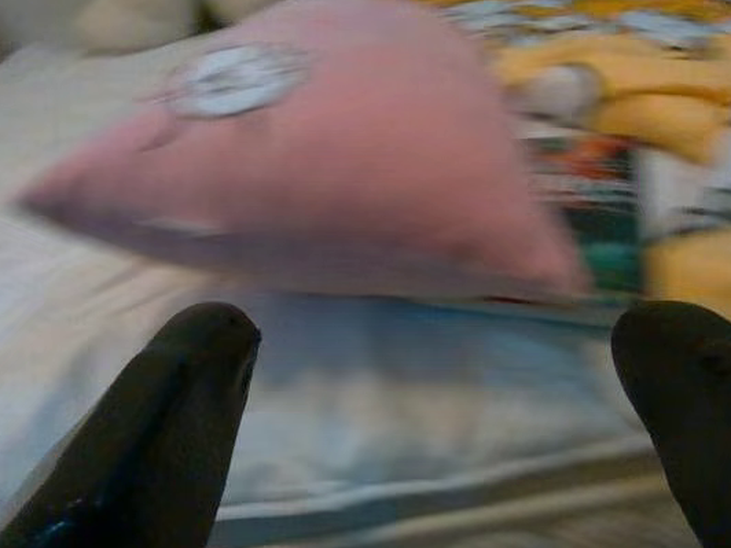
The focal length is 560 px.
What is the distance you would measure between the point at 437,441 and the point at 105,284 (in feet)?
0.848

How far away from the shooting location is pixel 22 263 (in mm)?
454

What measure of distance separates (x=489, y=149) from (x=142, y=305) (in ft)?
0.809

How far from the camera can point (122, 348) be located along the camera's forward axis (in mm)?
348

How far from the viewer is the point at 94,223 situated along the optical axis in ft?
0.905

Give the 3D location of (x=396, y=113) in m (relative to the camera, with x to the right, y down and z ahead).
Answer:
(0.016, -0.080, 0.279)

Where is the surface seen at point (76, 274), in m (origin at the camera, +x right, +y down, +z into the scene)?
(-0.215, 0.000, 0.427)

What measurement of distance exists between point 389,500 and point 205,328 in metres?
0.258

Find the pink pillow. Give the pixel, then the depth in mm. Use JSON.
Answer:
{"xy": [327, 158], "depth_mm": 261}

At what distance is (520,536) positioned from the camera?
338mm

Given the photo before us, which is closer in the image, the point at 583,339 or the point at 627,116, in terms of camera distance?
the point at 583,339

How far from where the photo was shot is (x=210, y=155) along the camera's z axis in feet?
0.865

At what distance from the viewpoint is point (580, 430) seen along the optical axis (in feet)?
1.044

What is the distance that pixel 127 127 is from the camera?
0.275 m

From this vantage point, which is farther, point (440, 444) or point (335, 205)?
point (440, 444)

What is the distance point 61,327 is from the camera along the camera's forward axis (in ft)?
1.221

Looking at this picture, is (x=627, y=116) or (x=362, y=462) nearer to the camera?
(x=362, y=462)

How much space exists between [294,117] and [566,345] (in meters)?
0.206
